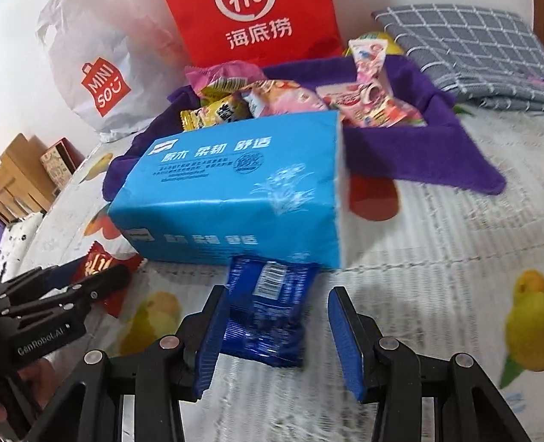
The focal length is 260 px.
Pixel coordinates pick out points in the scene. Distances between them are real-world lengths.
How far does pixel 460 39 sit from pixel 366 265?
39.2 cm

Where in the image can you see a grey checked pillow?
(479, 50)

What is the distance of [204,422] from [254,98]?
0.23 metres

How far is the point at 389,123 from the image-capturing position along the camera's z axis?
169 mm

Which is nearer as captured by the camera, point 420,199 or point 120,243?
point 420,199

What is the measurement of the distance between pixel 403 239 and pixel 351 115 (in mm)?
118

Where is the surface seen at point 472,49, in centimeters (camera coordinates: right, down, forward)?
(29.3, -25.7, 23.9)

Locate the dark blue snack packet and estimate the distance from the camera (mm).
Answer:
(270,311), 126 mm

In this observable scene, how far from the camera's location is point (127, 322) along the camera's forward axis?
0.16 metres

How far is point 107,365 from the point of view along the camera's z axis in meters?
0.06

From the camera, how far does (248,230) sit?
0.14 m

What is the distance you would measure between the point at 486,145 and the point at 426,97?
0.07 m

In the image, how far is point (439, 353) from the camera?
9.9 centimetres

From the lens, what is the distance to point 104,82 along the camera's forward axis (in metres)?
0.34

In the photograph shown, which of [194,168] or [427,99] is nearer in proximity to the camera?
[194,168]

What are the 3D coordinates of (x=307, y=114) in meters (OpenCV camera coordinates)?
(0.023, -0.069, 0.159)

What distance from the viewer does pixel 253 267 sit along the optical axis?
5.81 inches

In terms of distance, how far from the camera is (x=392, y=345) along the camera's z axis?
72 millimetres
